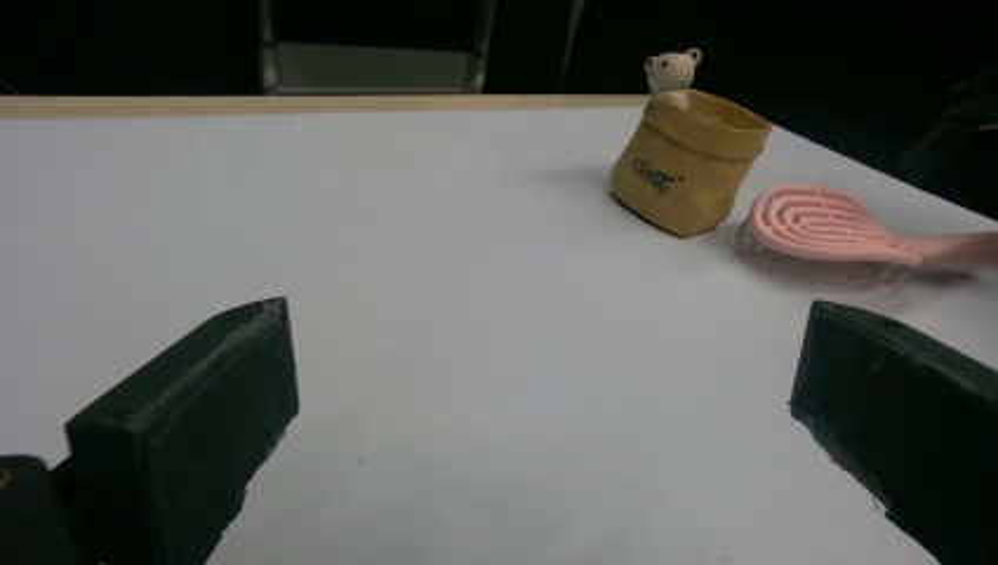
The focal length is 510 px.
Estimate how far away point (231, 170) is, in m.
0.29
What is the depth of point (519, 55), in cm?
200.6
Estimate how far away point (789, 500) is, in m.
0.18
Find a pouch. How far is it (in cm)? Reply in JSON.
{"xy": [686, 165], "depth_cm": 31.6}
